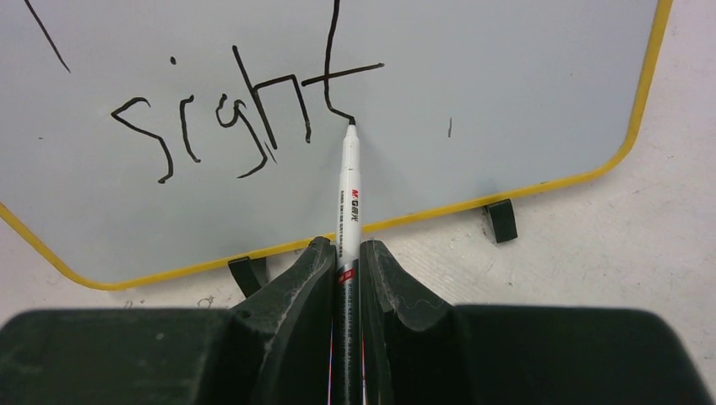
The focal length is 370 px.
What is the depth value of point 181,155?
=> 0.188 metres.
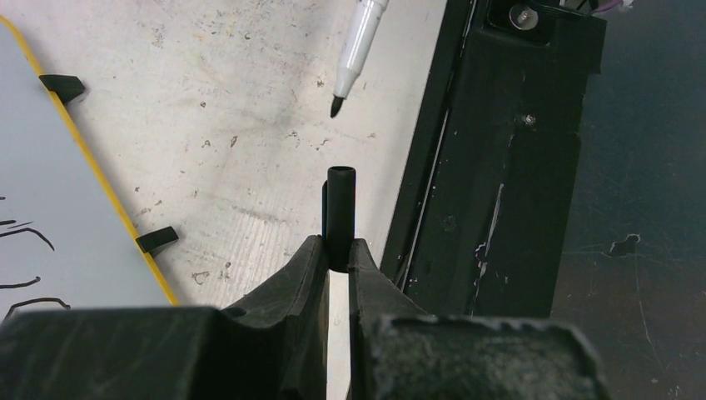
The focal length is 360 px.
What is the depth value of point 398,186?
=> 0.331 metres.
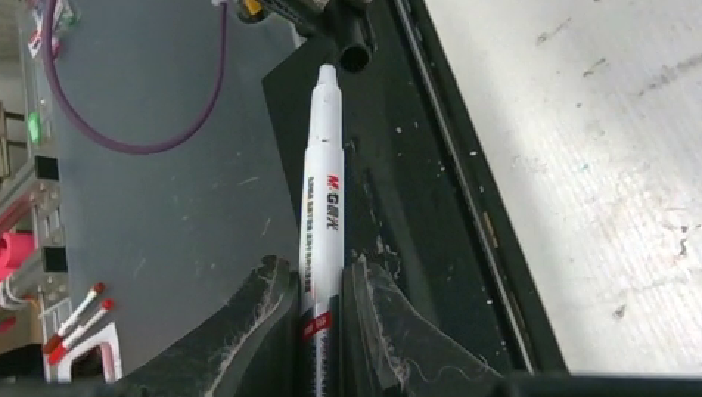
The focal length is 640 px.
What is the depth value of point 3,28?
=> 2.682 metres.
